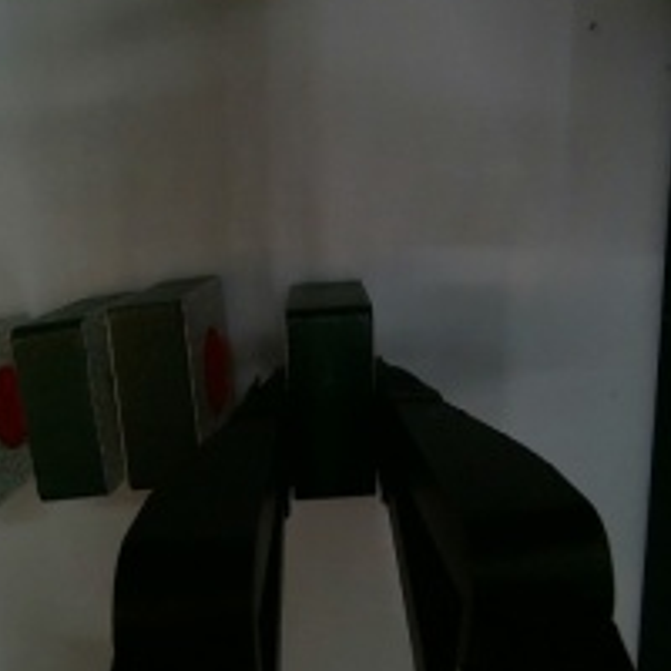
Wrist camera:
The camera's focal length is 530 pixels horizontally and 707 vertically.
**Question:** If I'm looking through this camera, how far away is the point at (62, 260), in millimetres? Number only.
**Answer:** 165

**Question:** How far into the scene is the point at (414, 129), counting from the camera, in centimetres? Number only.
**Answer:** 15.2

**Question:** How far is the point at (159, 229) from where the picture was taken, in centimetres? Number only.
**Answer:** 16.2

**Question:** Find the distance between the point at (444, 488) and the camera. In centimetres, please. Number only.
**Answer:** 8.5

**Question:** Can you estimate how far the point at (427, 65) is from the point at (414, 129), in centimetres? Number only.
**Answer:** 1.4

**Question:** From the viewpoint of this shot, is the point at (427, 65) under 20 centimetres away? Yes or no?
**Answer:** yes

